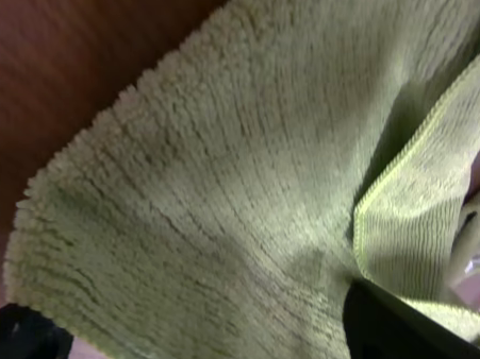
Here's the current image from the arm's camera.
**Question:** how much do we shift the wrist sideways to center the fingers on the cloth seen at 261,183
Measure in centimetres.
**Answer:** My estimate is 1.9 cm right.

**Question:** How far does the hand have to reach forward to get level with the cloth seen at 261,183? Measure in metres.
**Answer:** Approximately 0.033 m.

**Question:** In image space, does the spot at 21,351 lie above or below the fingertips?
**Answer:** The spot at 21,351 appears below the fingertips in the camera image.

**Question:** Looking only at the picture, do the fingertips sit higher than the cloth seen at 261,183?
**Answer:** No.

